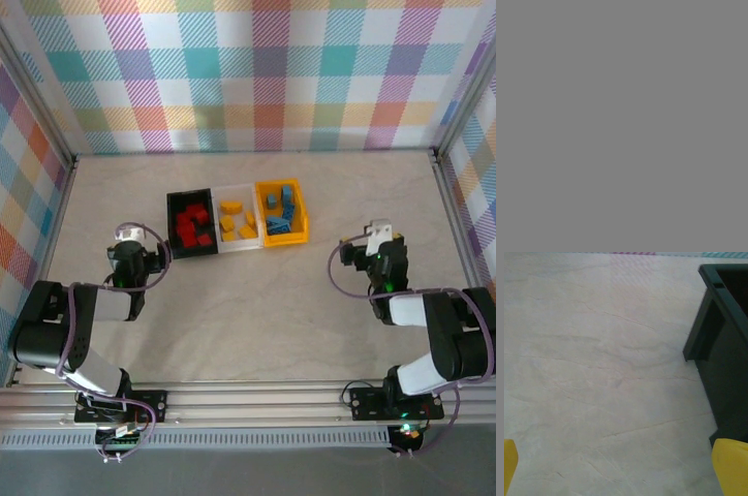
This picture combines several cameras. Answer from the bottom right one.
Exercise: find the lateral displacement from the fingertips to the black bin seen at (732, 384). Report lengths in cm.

Right: 8.0 centimetres

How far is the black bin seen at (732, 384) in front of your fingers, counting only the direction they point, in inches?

Approx. 1.9 inches

